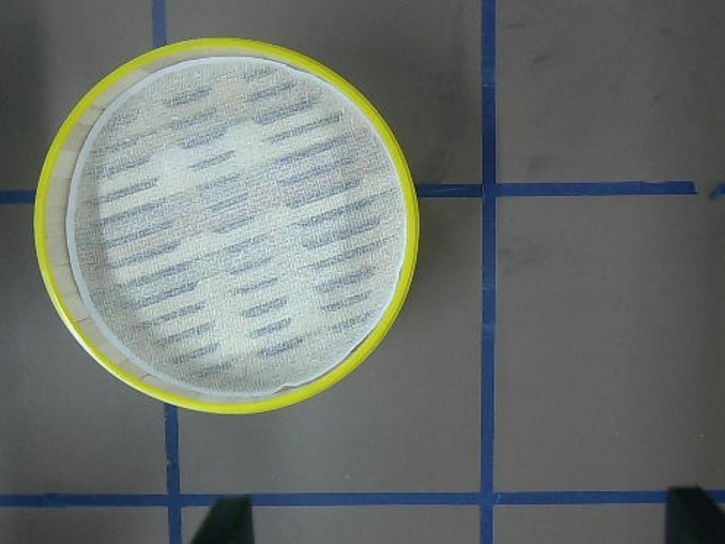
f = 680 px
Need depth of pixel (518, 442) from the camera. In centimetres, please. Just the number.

51.8

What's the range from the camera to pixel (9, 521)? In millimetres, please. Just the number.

558

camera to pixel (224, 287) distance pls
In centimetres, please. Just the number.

43.2

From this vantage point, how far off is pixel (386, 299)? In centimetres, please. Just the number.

41.6

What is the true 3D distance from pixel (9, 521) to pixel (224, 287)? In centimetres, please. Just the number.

29.6

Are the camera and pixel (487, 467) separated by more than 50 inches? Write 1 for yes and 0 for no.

0

